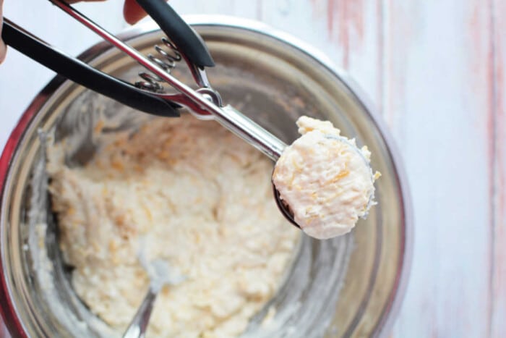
1. How far away does the coiled metal spring at (x=163, y=64) sit from the point where this was shot in metres? Return JSON.
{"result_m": 0.375}
